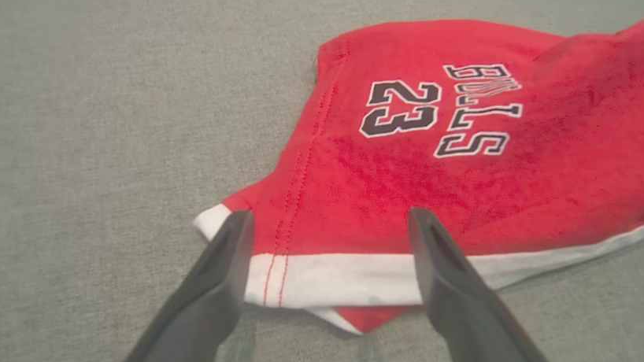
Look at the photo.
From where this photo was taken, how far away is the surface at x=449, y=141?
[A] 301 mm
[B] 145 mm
B

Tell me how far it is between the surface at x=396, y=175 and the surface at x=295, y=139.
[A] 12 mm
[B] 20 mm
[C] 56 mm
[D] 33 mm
C

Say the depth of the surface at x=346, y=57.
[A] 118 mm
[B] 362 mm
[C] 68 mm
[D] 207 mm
D

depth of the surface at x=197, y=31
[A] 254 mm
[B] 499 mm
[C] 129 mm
A

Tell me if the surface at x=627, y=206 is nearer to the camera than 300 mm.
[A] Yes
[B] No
A

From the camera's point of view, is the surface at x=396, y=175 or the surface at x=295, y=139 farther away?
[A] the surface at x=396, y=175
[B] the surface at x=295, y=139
B

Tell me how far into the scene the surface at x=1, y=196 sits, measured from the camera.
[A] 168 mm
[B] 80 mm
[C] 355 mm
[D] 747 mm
A

